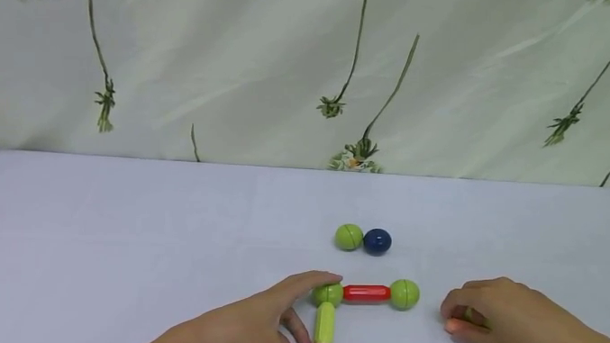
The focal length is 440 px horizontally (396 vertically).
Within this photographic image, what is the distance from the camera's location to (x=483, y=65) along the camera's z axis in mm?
528

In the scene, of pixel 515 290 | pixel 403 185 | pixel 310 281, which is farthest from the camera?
pixel 403 185

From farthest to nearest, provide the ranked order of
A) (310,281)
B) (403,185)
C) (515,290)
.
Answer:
(403,185)
(310,281)
(515,290)

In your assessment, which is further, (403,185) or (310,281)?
(403,185)

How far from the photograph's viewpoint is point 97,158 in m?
0.673

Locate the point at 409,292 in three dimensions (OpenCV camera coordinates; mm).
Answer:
(114, 146, 458)

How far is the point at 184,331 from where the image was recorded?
0.345 meters

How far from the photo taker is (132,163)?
66.0 cm

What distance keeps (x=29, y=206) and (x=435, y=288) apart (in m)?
0.519

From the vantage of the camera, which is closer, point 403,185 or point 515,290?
point 515,290

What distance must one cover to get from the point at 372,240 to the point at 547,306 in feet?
0.693

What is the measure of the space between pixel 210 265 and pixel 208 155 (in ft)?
0.681

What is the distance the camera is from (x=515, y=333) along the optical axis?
355 mm

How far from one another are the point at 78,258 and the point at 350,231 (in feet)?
1.035

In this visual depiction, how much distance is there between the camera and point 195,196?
0.599 meters

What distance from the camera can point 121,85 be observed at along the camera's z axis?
1.938 feet

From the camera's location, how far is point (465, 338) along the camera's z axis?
434 millimetres

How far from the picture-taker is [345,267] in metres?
0.517

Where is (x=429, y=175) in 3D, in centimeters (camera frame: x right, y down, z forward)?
(19.2, 0.6, 66.1)

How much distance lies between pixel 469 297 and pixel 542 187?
34.2cm

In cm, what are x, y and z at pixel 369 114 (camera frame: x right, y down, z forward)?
(8.6, -8.3, 58.1)

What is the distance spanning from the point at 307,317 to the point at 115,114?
1.312ft
